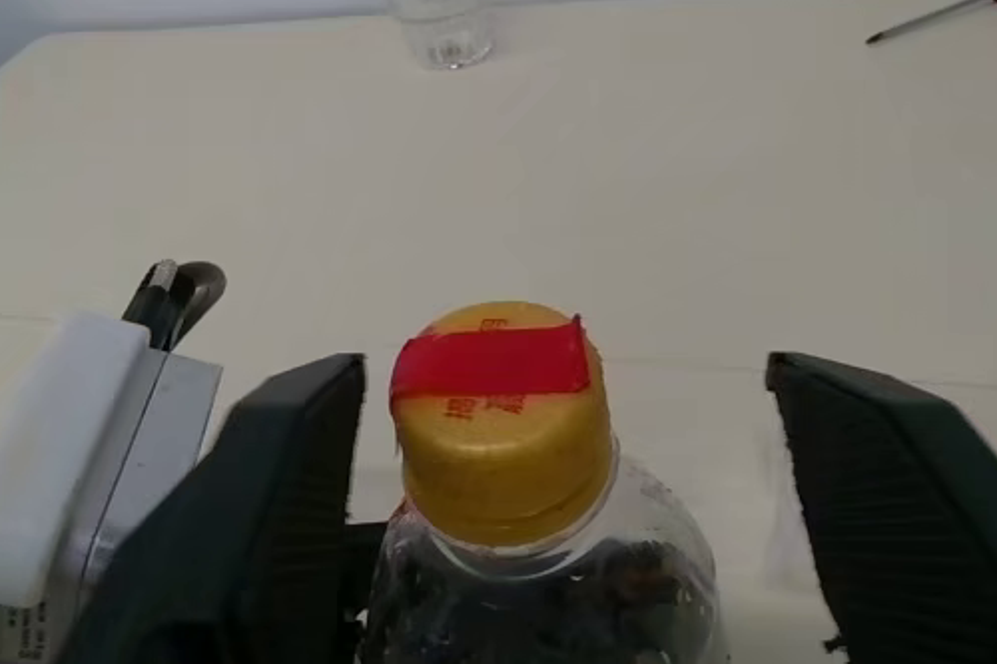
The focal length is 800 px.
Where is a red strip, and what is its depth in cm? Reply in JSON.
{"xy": [489, 361], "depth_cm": 10.3}
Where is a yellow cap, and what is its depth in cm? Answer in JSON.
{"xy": [503, 471], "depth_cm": 9.4}
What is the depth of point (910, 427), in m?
0.07
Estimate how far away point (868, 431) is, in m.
0.08
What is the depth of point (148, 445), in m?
0.11
